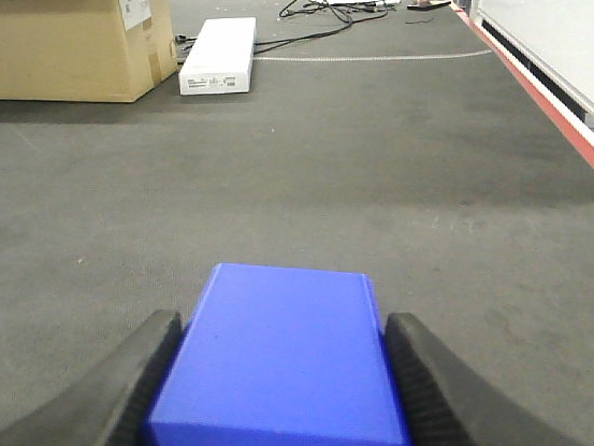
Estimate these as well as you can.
Input: I'd like the distance from the camera to the spot at column 131, row 140.
Output: That's 88.7 cm.
Input: Under 50 cm from the camera, the spot at column 315, row 155?
Output: nope
Input: Camera-to-spot at column 193, row 339 range?
Output: 11.1 cm from the camera.
Input: The spot at column 307, row 429 is how far from the camera?
Output: Approximately 8.7 cm.
Input: Distance from camera to the spot at column 392, row 57 minus distance to the spot at column 52, row 405: what is it?
Output: Close to 121.3 cm.
